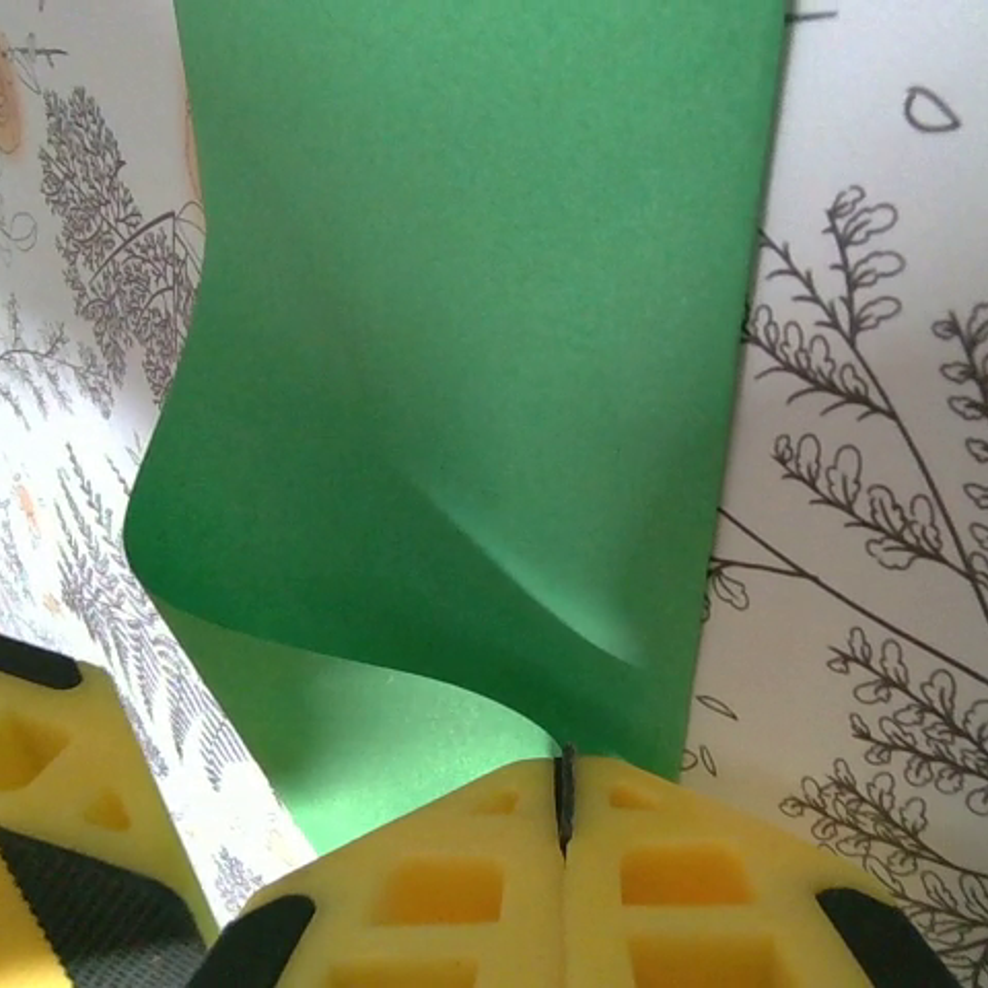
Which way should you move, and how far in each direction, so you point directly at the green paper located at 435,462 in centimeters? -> The offset is 1.6 cm to the left and 3.1 cm up.
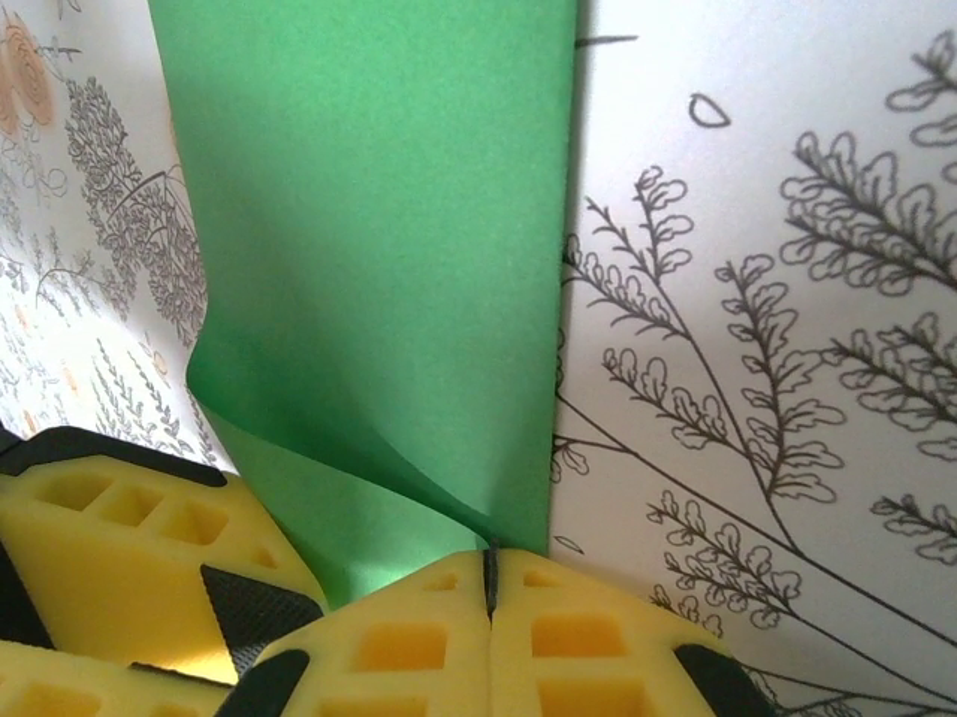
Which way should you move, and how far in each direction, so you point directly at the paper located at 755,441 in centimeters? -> The offset is 2.8 cm to the right and 3.7 cm up.
